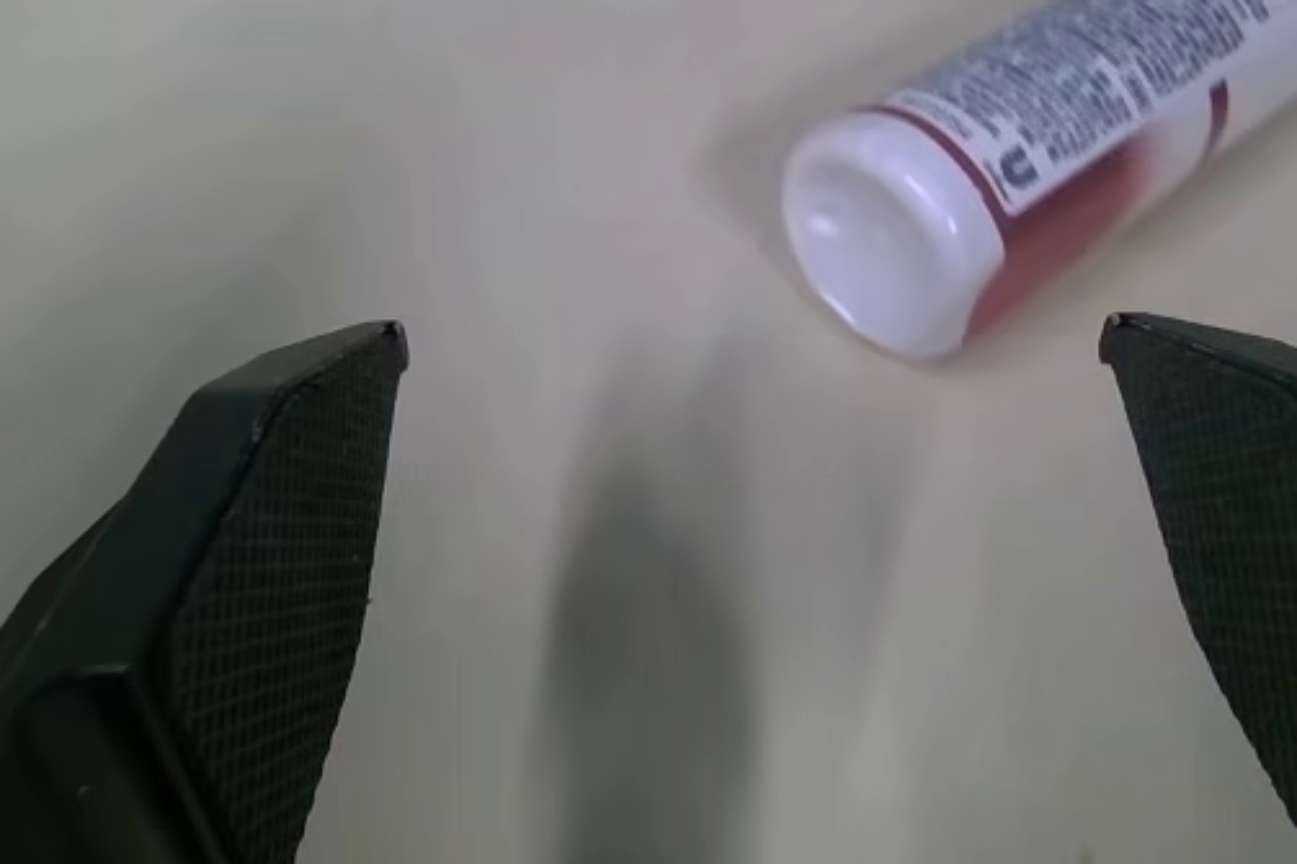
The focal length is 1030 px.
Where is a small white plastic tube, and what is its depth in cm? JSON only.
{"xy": [939, 202], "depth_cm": 14.3}
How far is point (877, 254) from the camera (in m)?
0.153
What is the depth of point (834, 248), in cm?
16.0
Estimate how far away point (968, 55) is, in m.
0.162
